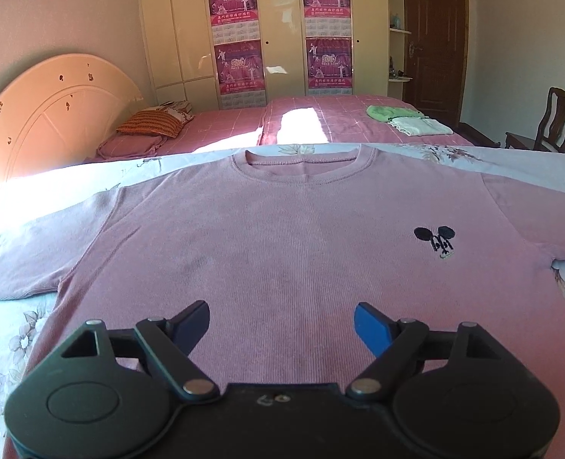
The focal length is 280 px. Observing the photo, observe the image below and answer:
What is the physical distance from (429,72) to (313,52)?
4.523ft

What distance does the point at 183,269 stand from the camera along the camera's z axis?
23.2 centimetres

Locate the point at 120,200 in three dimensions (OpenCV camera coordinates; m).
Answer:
(-0.216, -0.041, 0.334)

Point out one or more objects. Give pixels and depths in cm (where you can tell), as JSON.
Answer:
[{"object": "pale floral sheet", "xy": [519, 163], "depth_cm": 35.6}, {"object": "curved headboard", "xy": [54, 106]}, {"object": "wardrobe", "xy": [184, 37], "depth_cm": 182.6}, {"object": "striped pillow", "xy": [153, 123], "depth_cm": 146.4}, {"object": "pink knit sweater", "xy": [290, 228], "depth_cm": 26.5}, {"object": "small black mouse emblem", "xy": [435, 239], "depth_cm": 24.0}]

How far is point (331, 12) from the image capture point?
5.754 ft

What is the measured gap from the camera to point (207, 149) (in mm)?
1222

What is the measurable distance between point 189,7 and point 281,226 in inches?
93.65

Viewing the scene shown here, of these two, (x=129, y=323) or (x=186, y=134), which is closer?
(x=129, y=323)

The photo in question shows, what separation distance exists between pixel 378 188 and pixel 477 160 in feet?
0.696

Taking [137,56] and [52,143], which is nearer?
[52,143]

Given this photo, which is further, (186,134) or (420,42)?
(420,42)

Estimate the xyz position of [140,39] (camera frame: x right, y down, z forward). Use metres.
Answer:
(-1.163, -1.580, 1.732)

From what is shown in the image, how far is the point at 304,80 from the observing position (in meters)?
2.131

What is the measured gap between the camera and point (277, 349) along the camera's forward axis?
173mm

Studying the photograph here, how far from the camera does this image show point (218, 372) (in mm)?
161

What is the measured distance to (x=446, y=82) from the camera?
242.1 centimetres

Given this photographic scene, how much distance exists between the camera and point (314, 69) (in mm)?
2072

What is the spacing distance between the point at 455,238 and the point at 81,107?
1678mm
